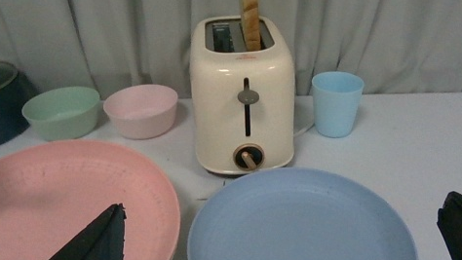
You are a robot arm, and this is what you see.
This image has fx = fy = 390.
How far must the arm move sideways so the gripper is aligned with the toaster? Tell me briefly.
1 mm to the left, more or less.
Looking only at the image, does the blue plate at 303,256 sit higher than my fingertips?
No.
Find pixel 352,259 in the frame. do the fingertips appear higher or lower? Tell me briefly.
In the frame, the fingertips appear higher than pixel 352,259.
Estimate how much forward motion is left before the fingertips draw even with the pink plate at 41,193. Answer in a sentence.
The pink plate at 41,193 is 279 mm ahead.
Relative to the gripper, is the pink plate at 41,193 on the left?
Yes.
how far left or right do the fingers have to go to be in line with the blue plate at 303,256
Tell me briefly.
Close to 62 mm to the right.
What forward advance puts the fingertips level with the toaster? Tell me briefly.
Estimated 336 mm.
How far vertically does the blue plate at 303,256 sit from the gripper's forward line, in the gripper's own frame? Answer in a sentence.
Jog 253 mm down.
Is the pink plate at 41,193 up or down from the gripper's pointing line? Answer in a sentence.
Shift down.
